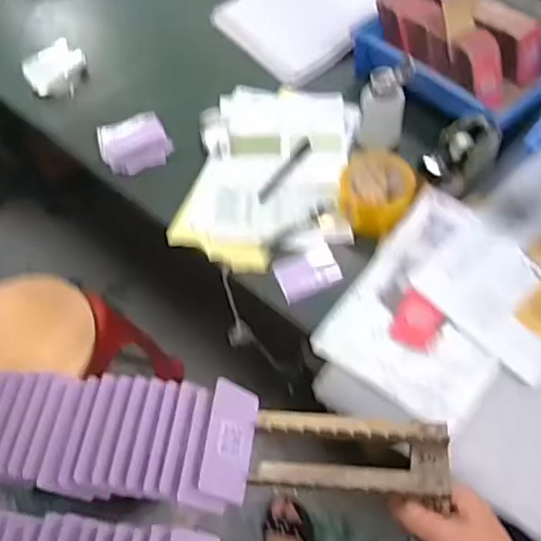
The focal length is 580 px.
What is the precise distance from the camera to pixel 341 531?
4.267ft

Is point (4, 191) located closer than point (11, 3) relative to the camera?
No

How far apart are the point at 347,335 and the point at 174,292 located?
87.7 cm

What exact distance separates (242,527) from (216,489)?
3.349 ft

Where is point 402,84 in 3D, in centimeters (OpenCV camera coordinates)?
(18.9, -26.5, 82.9)

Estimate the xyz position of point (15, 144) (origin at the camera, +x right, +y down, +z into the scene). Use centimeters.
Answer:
(-69.4, -34.4, 160.8)

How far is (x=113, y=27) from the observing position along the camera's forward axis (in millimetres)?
1171

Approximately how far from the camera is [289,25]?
1.095m

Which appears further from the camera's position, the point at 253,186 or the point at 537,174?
the point at 253,186

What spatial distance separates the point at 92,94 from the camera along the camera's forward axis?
3.524 feet

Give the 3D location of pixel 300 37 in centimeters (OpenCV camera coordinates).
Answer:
(5.6, -43.5, 108.7)

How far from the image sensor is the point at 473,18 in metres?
0.917

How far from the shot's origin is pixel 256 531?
1.341 m

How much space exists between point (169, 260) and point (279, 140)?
690 mm

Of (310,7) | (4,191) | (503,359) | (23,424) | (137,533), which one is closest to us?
(137,533)

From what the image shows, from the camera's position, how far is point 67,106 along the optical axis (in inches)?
40.50

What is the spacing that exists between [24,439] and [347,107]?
2.396ft

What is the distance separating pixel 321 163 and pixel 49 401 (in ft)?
1.863

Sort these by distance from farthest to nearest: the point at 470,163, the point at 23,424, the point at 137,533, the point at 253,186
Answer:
the point at 253,186 > the point at 470,163 > the point at 23,424 > the point at 137,533

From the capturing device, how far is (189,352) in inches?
62.83

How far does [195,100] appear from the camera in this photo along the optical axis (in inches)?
43.14

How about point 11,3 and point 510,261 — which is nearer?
point 510,261

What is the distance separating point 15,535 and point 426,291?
21.45 inches
